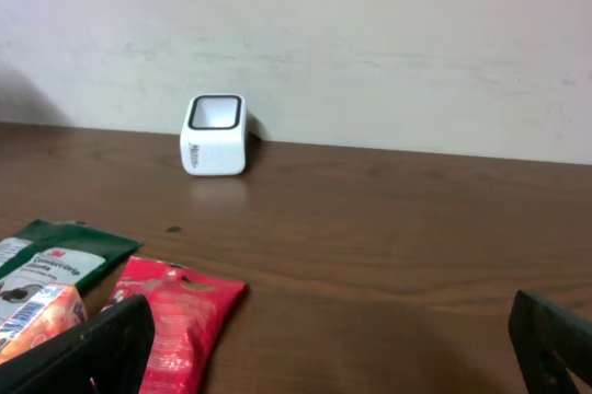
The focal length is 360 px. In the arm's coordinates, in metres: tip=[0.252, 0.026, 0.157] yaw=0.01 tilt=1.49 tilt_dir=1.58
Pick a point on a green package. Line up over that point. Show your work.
Green package: pixel (67, 253)
Where the gripper would land: below the picture
Error right in the picture ≈ -0.248 m
Error up in the picture ≈ 0.200 m
Picture right, in the arm's axes = (cos(yaw), sin(yaw)) = (cos(0.01), sin(0.01)) = (1.000, 0.010)
Picture up, in the arm's axes = (-sin(yaw), cos(yaw)) = (-0.010, 1.000)
Move = error right · picture right + error up · picture up = -0.248 · (1.000, 0.010) + 0.200 · (-0.010, 1.000) = (-0.250, 0.198) m
New position = tip + move = (0.252, 0.026) + (-0.250, 0.198) = (0.002, 0.224) m
Distance to move = √((-0.250)² + 0.198²) = 0.319 m
Lined up before the move (within 0.02 m)? 0.319 ≥ 0.02, so no
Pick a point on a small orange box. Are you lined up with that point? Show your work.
Small orange box: pixel (52, 312)
Where the gripper would land: below the picture
Error right in the picture ≈ -0.185 m
Error up in the picture ≈ 0.102 m
Picture right, in the arm's axes = (cos(yaw), sin(yaw)) = (cos(0.01), sin(0.01)) = (1.000, 0.010)
Picture up, in the arm's axes = (-sin(yaw), cos(yaw)) = (-0.010, 1.000)
Move = error right · picture right + error up · picture up = -0.185 · (1.000, 0.010) + 0.102 · (-0.010, 1.000) = (-0.186, 0.100) m
New position = tip + move = (0.252, 0.026) + (-0.186, 0.100) = (0.066, 0.126) m
Distance to move = √((-0.186)² + 0.100²) = 0.211 m
Lined up (within 0.02 m)? 0.211 ≥ 0.02, so no
